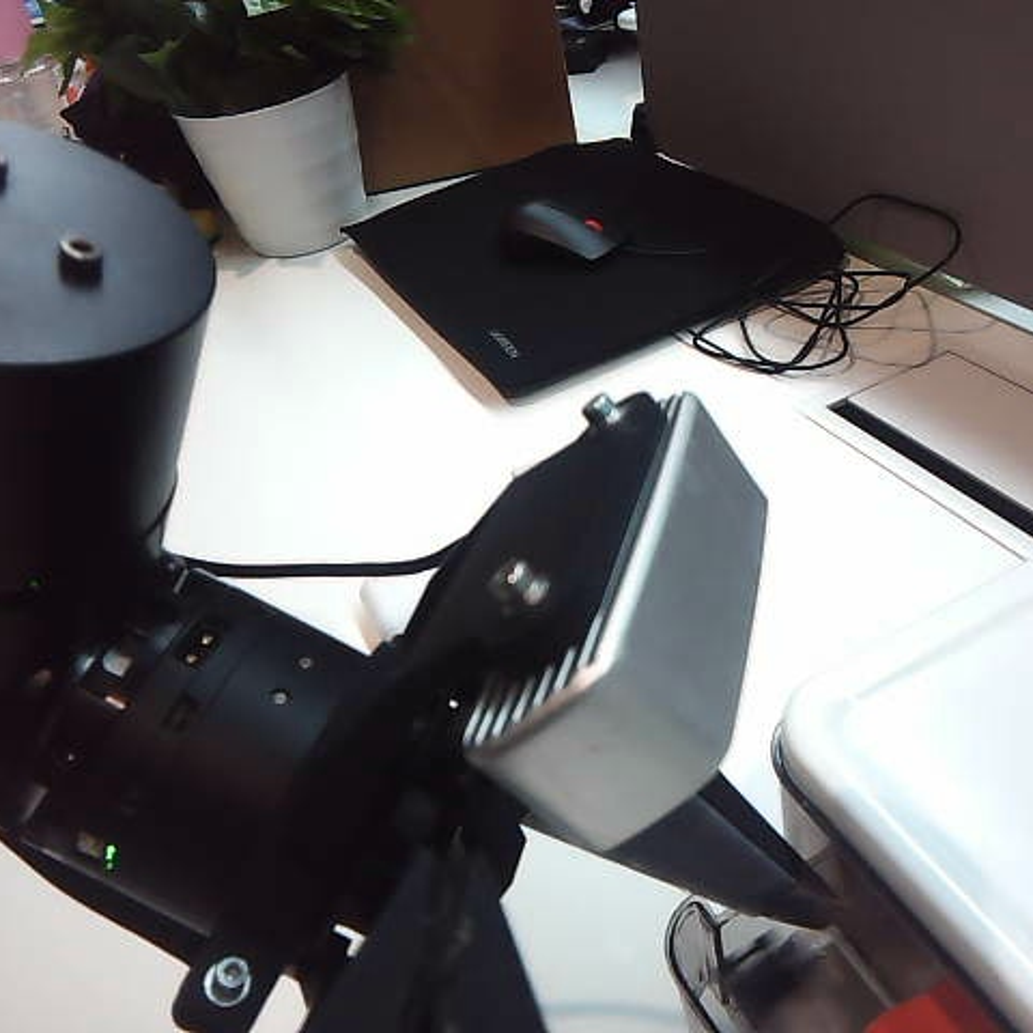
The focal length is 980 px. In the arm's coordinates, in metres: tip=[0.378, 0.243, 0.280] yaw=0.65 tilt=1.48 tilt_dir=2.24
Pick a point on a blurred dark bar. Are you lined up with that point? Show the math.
Blurred dark bar: at (470, 947)
Spot straight below the gripper: below the image
Offset right in the image ≈ 0.004 m
Offset up in the image ≈ -0.009 m (measured in the arm's xy plane; from this camera angle, the point appears above the landing spot)
Image right, in the arm's axes = (cos(yaw), sin(yaw)) = (cos(0.65), sin(0.65)) = (0.796, 0.605)
Image up, in the arm's axes = (-sin(yaw), cos(yaw)) = (-0.605, 0.796)
Move = offset right × image right + offset up × image up = 0.004 × (0.796, 0.605) + (-0.009) × (-0.605, 0.796) = (0.009, -0.005) m
New position = tip + move = (0.378, 0.243) + (0.009, -0.005) = (0.387, 0.238) m
Length of the move = √(0.009² + (-0.005)²) = 0.010 m
Lined up (within 0.02 m)? 0.010 < 0.02, so yes
